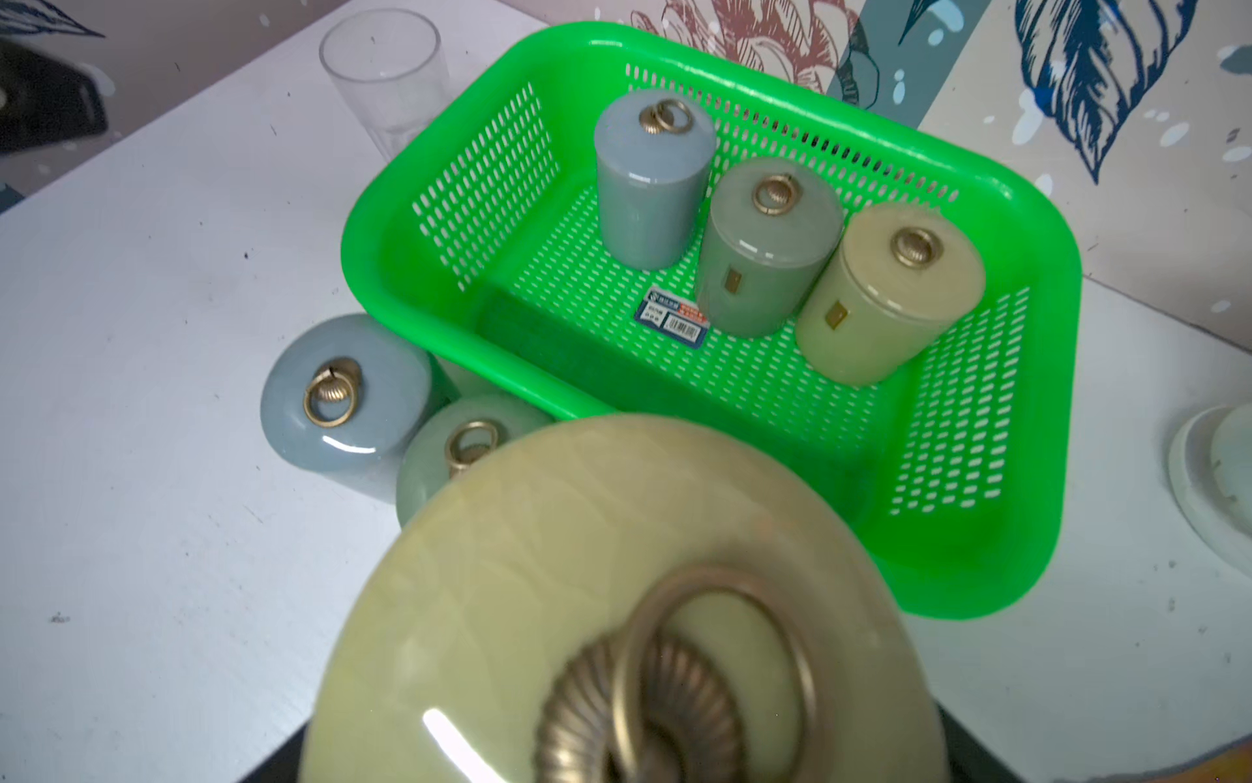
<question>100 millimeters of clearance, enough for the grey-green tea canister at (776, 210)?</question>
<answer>yep</answer>
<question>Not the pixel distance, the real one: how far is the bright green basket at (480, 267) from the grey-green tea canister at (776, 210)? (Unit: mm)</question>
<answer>205</answer>
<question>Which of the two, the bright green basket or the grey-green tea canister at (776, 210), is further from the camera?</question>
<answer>bright green basket</answer>
